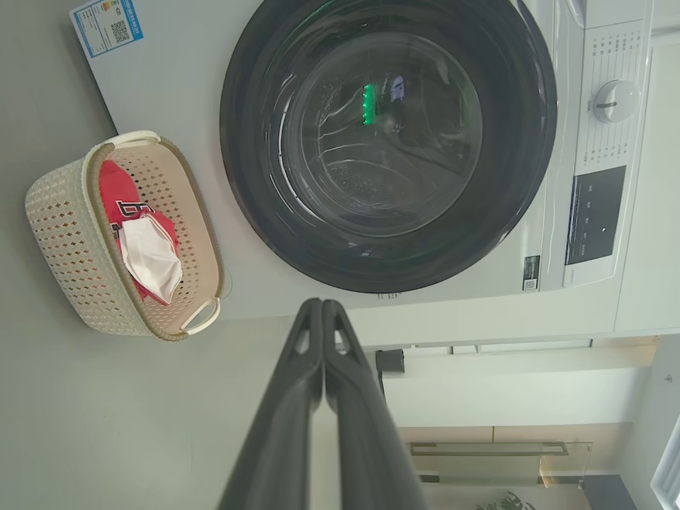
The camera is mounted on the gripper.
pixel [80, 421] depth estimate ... 17.3 inches.
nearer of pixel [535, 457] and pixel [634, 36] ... Pixel [634, 36].
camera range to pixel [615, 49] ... 17.5 inches.
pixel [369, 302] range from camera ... 24.8 inches.
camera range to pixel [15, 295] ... 15.1 inches.
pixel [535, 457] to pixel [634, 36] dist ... 166.9 inches.
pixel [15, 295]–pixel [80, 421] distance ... 7.6 inches.
